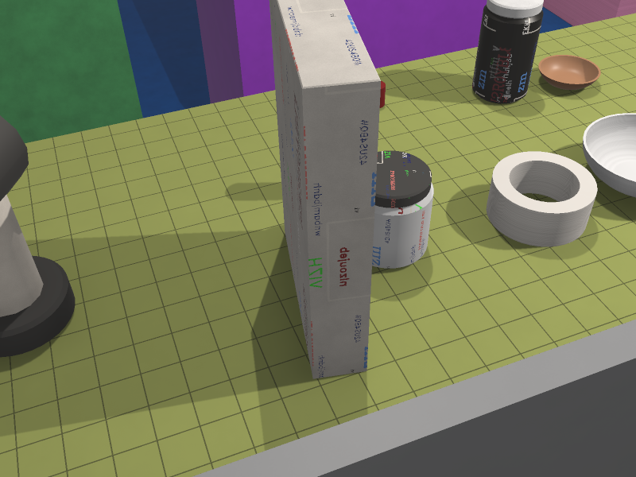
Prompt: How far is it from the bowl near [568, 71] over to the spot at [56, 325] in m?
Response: Looks like 0.797 m.

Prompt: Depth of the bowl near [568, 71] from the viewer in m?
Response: 1.029 m.

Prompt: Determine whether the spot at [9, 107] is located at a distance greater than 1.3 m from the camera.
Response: Yes.

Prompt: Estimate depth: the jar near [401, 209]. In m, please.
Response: The jar near [401, 209] sits about 0.678 m away.

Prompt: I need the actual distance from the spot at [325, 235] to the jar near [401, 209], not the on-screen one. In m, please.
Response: Approximately 0.182 m.

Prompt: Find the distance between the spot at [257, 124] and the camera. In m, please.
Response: 0.947 m or so.

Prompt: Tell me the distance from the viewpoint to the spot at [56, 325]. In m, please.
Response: 0.664 m or so.

